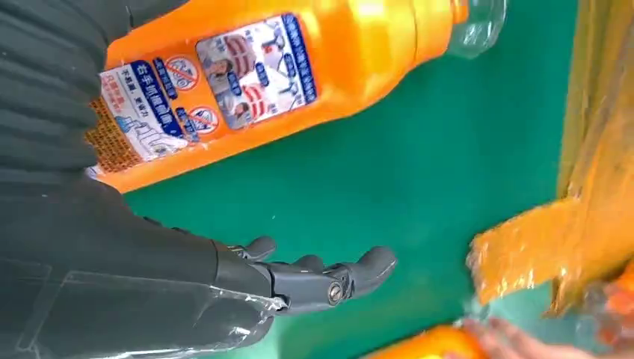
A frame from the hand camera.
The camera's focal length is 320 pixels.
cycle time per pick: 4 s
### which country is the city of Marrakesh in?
Morocco

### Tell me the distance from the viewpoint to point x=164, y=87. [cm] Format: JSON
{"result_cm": 15.1}

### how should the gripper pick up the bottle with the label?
Grip it firmly around the body and keep it level so it doesn't slip or leak.

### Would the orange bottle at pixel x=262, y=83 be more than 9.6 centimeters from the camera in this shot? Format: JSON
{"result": true}

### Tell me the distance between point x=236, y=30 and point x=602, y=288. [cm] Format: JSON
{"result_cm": 53.6}

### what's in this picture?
A black robotic hand is over a green surface with a labelled orange bottle beside it and more orange items at the right and bottom edges.

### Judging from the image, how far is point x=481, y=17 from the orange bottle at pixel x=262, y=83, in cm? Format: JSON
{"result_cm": 13.6}

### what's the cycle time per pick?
The cycle time is 4 s per pick.

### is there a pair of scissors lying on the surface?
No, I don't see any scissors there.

